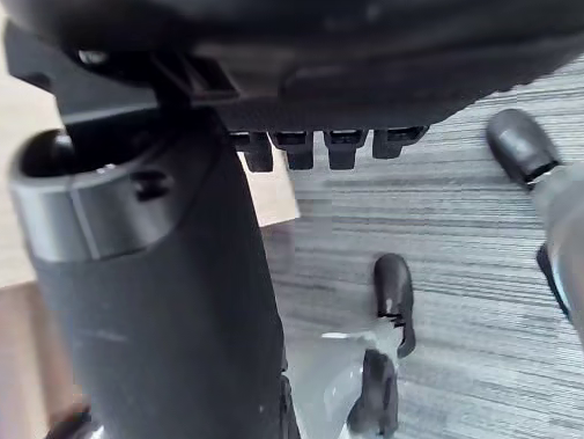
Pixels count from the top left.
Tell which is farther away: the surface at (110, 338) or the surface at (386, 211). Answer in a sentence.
Out of the surface at (110, 338) and the surface at (386, 211), the one further from the camera is the surface at (386, 211).
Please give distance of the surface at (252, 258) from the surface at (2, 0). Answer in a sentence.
As the crow flies, the surface at (252, 258) to the surface at (2, 0) is 5 cm.
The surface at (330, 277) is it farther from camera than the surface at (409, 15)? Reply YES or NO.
YES
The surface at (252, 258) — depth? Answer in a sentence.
The image puts the surface at (252, 258) at a depth of 7 cm.
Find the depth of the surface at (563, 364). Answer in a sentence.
Looking through the camera, the surface at (563, 364) is about 54 cm away.
